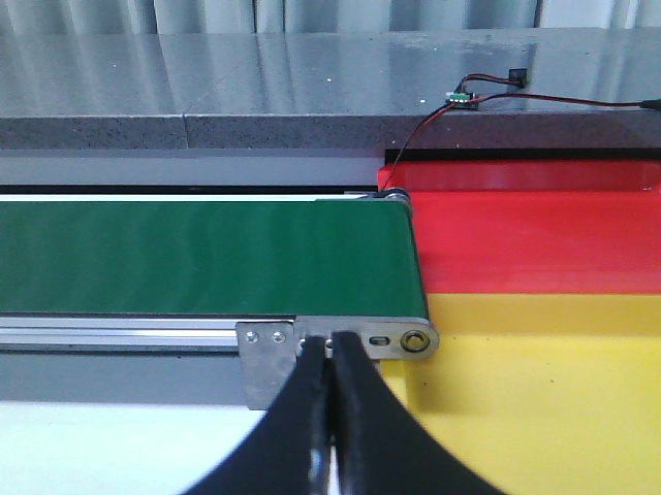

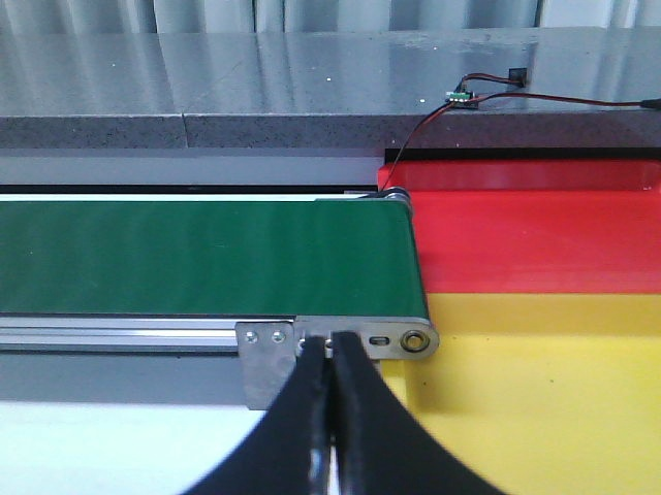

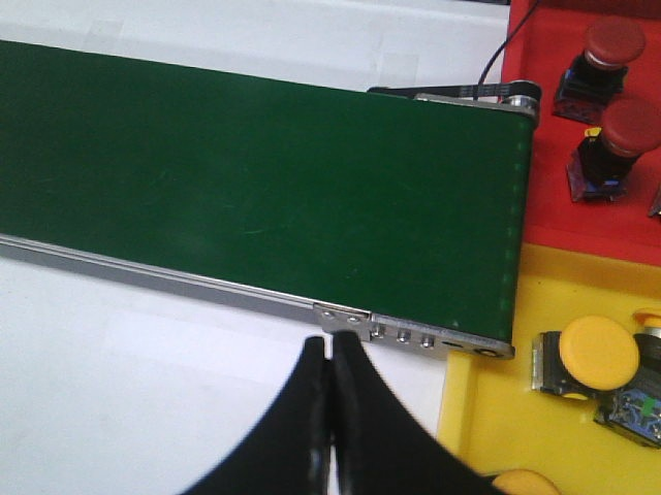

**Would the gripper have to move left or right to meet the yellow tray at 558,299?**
right

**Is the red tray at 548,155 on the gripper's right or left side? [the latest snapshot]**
right

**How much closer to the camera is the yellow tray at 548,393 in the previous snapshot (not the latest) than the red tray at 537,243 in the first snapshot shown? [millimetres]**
154 mm

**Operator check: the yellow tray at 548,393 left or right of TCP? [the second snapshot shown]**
right

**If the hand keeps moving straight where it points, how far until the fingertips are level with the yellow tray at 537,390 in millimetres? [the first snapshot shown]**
about 162 mm

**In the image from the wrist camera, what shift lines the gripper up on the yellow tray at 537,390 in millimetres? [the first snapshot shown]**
128 mm right, 130 mm down

